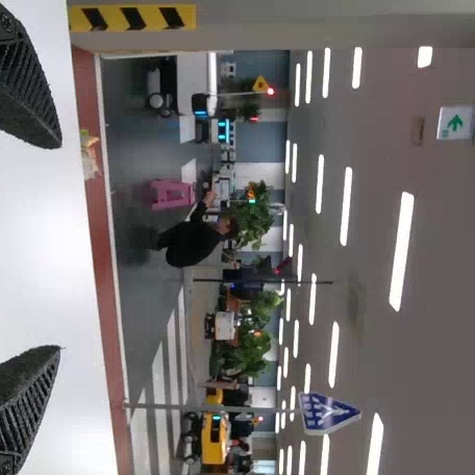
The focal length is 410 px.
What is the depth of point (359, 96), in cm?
595.1
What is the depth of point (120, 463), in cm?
354.5
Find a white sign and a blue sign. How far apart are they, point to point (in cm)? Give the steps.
White sign: at (456, 124), depth ≈ 288.3 cm
Blue sign: at (324, 414), depth ≈ 339.9 cm
Gap in the image plane ≈ 241.0 cm
Depth gap = 339.9 - 288.3 = 51.6 cm
Distance = √(gap in the image plane² + depth gap²) = √(241.0² + 51.6²) = 246.5 cm
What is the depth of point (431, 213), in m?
3.663
